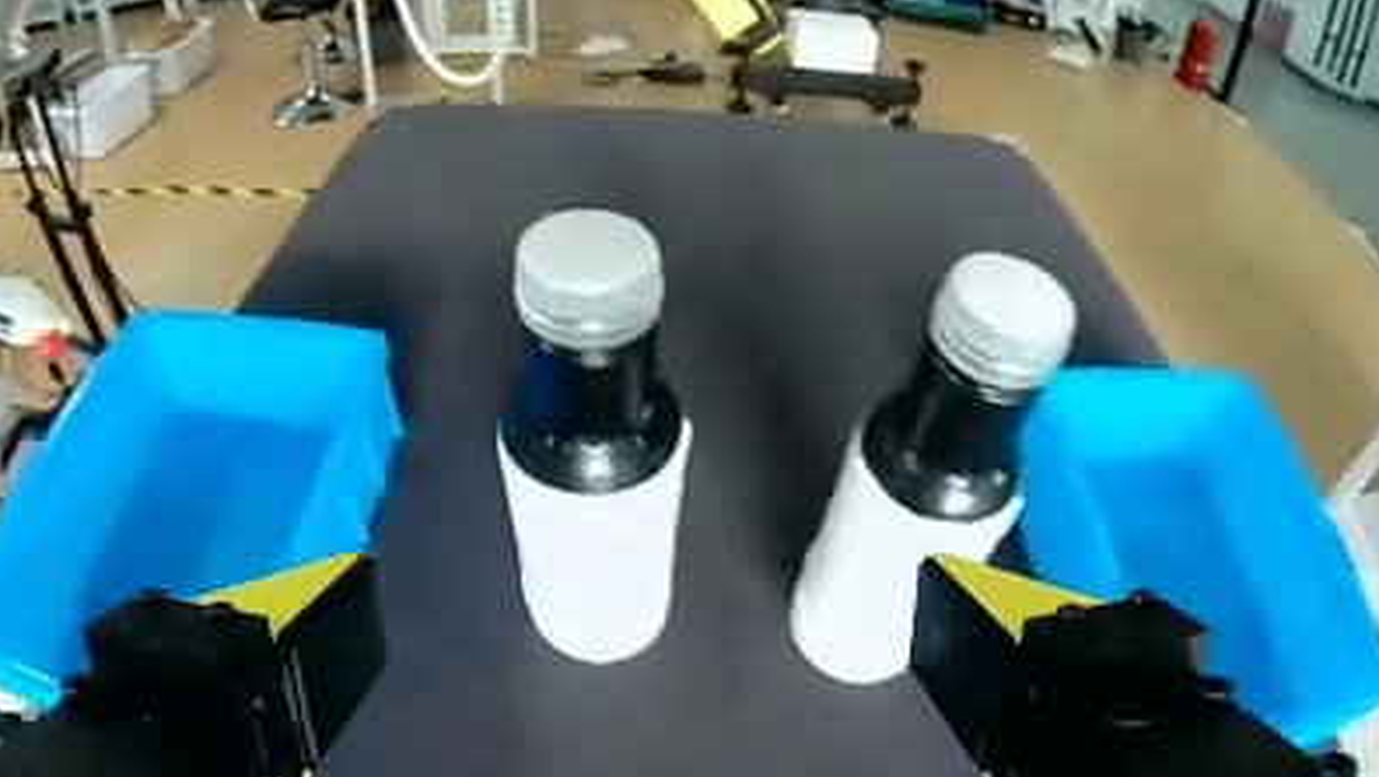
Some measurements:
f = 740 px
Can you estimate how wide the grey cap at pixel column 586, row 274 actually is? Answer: Probably around 3.8 centimetres.
